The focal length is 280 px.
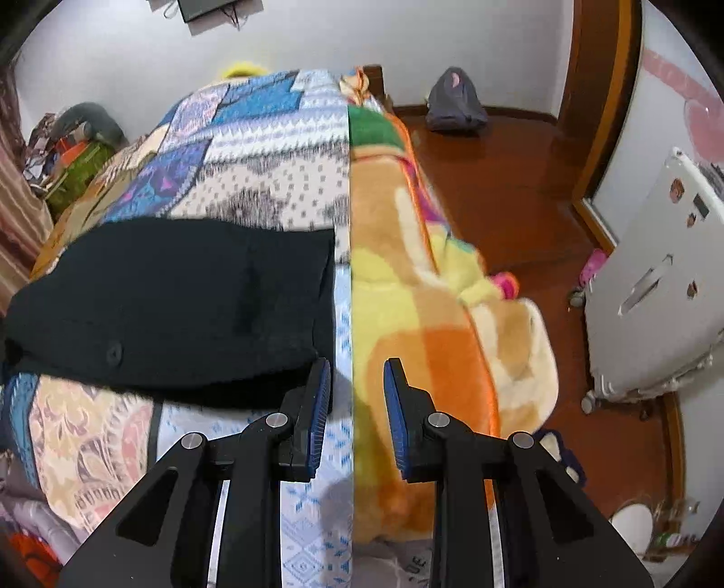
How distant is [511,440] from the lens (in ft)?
0.20

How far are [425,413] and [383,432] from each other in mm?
87

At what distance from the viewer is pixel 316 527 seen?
0.407 ft

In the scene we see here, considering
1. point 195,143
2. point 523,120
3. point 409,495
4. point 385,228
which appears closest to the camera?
point 409,495

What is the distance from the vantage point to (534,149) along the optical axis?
120.8cm

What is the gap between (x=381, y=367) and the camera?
0.569 feet

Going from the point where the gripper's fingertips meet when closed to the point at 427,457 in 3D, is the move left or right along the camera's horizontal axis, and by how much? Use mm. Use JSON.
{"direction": "right", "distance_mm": 18}

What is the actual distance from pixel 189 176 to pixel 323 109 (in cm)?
24.1

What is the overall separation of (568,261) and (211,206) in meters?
1.09

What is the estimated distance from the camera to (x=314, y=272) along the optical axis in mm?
224

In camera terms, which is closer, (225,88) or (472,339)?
(472,339)

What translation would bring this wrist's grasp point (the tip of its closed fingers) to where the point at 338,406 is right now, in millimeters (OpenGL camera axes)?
(-11, -30, -37)

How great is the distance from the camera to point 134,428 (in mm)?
122

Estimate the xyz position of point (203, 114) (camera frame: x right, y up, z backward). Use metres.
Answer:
(-0.401, 0.498, -0.544)

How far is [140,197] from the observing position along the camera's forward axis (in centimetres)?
33.3

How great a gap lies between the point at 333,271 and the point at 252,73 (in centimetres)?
161.8

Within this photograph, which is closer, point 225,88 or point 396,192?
point 396,192

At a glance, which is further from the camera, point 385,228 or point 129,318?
point 385,228

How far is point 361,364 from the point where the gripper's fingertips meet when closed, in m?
0.05

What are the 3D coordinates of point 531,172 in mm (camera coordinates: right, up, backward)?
(901, 650, -1098)

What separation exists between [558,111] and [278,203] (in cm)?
227.6

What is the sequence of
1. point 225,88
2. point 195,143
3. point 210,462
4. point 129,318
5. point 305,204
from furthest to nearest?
point 225,88 → point 195,143 → point 305,204 → point 129,318 → point 210,462

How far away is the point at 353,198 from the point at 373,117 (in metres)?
0.22

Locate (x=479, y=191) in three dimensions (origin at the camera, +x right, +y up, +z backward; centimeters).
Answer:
(53.7, 46.6, -104.4)

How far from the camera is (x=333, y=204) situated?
0.28 m

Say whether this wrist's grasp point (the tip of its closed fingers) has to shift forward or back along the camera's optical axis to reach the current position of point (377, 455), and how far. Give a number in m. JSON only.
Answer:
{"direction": "forward", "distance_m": 0.021}

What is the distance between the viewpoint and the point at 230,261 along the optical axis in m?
0.21
